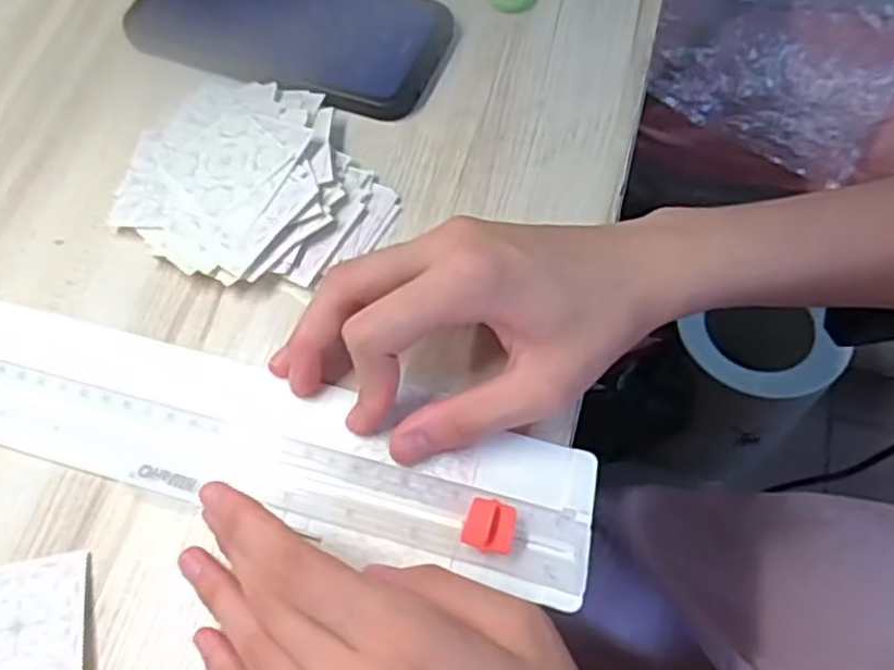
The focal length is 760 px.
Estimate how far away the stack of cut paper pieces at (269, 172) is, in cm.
35.3
